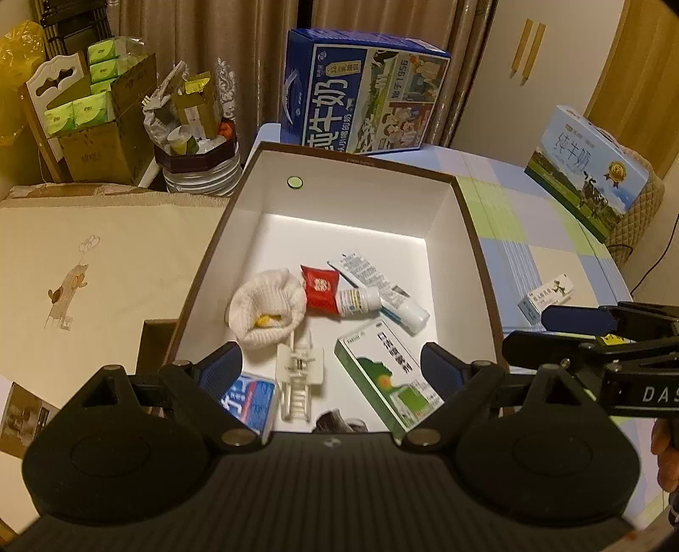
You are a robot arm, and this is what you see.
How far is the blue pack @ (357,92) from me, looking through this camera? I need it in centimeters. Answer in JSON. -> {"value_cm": 44.4}
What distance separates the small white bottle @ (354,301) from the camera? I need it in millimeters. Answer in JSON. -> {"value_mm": 329}
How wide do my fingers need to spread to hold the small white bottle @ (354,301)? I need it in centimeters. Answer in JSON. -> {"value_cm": 2.7}
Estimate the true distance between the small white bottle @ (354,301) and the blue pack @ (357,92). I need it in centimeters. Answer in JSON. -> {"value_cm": 33.3}
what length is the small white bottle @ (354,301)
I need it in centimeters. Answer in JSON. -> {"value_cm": 4.7}
